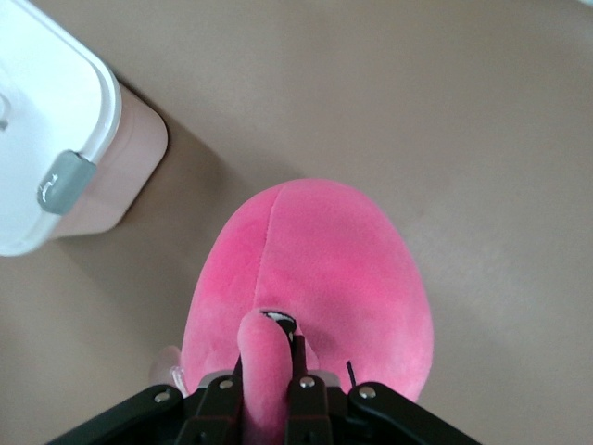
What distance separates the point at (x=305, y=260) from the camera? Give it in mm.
183 millimetres

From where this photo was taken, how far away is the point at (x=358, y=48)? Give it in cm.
43.2 centimetres

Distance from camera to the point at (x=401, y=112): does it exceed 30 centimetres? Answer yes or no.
yes

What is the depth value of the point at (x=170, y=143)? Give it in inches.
19.2 inches

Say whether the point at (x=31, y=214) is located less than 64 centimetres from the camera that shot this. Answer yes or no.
yes

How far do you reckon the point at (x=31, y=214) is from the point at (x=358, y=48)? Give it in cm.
40.7 centimetres

